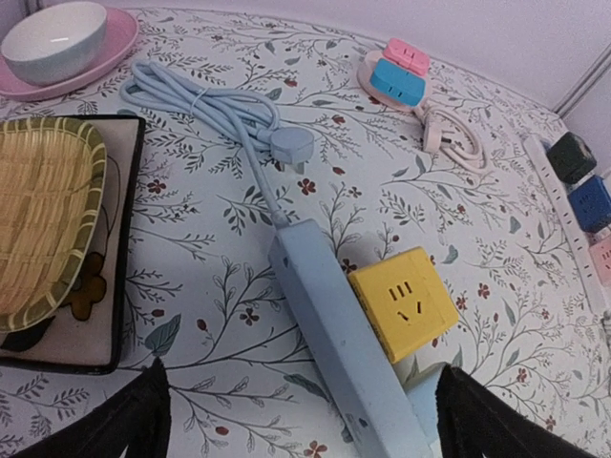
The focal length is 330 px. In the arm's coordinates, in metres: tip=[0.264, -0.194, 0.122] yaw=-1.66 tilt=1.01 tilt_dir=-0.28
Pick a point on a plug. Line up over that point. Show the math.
Plug: pixel (391, 80)
Where the gripper would land: (252, 394)
Offset right in the image ≈ 0.124 m
Offset up in the image ≈ 0.308 m
Image right, in the arm's axes = (cos(yaw), sin(yaw)) = (cos(-1.66), sin(-1.66)) = (-0.089, -0.996)
Image up, in the arm's axes = (-sin(yaw), cos(yaw)) = (0.996, -0.089)
Move = offset right × image right + offset up × image up = 0.124 × (-0.089, -0.996) + 0.308 × (0.996, -0.089) = (0.296, -0.151) m
New position = tip + move = (0.264, -0.194) + (0.296, -0.151) = (0.560, -0.345) m
Distance to move = √(0.296² + (-0.151)²) = 0.332 m
Lined up already (within 0.02 m)? 0.332 ≥ 0.02, so no
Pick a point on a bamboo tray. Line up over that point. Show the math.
Bamboo tray: pixel (52, 156)
Where the gripper would land: (252, 394)
Offset right in the image ≈ -0.178 m
Offset up in the image ≈ 0.144 m
Image right, in the arm's axes = (cos(yaw), sin(yaw)) = (cos(-1.66), sin(-1.66)) = (-0.089, -0.996)
Image up, in the arm's axes = (-sin(yaw), cos(yaw)) = (0.996, -0.089)
Move = offset right × image right + offset up × image up = -0.178 × (-0.089, -0.996) + 0.144 × (0.996, -0.089) = (0.159, 0.164) m
New position = tip + move = (0.264, -0.194) + (0.159, 0.164) = (0.423, -0.030) m
Distance to move = √(0.159² + 0.164²) = 0.228 m
Lined up already (within 0.02 m)? 0.228 ≥ 0.02, so no
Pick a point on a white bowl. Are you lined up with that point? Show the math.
White bowl: pixel (69, 43)
Where the gripper would land: (252, 394)
Offset right in the image ≈ -0.207 m
Offset up in the image ≈ 0.247 m
Image right, in the arm's axes = (cos(yaw), sin(yaw)) = (cos(-1.66), sin(-1.66)) = (-0.089, -0.996)
Image up, in the arm's axes = (-sin(yaw), cos(yaw)) = (0.996, -0.089)
Move = offset right × image right + offset up × image up = -0.207 × (-0.089, -0.996) + 0.247 × (0.996, -0.089) = (0.264, 0.184) m
New position = tip + move = (0.264, -0.194) + (0.264, 0.184) = (0.528, -0.010) m
Distance to move = √(0.264² + 0.184²) = 0.322 m
Lined up (within 0.02 m)? 0.322 ≥ 0.02, so no
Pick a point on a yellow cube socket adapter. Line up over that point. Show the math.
Yellow cube socket adapter: pixel (406, 302)
Where the gripper would land: (252, 394)
Offset right in the image ≈ 0.080 m
Offset up in the image ≈ 0.050 m
Image right, in the arm's axes = (cos(yaw), sin(yaw)) = (cos(-1.66), sin(-1.66)) = (-0.089, -0.996)
Image up, in the arm's axes = (-sin(yaw), cos(yaw)) = (0.996, -0.089)
Move = offset right × image right + offset up × image up = 0.080 × (-0.089, -0.996) + 0.050 × (0.996, -0.089) = (0.043, -0.084) m
New position = tip + move = (0.264, -0.194) + (0.043, -0.084) = (0.307, -0.278) m
Distance to move = √(0.043² + (-0.084)²) = 0.094 m
Lined up already (within 0.02 m)? 0.094 ≥ 0.02, so no
